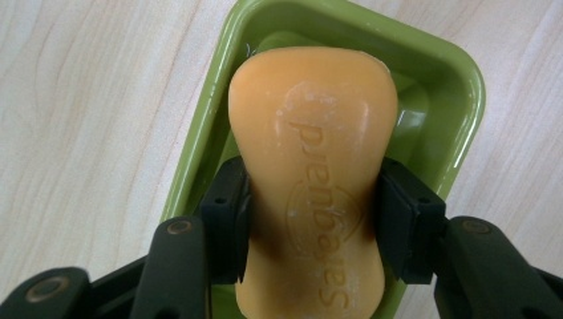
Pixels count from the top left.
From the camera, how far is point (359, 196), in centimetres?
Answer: 8.3 cm
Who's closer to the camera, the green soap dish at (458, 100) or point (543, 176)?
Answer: the green soap dish at (458, 100)
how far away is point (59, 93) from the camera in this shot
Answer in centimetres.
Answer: 12.5 cm
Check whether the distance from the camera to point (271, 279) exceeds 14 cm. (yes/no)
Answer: no
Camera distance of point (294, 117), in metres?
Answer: 0.075 m
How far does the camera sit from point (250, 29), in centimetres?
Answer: 9.5 cm
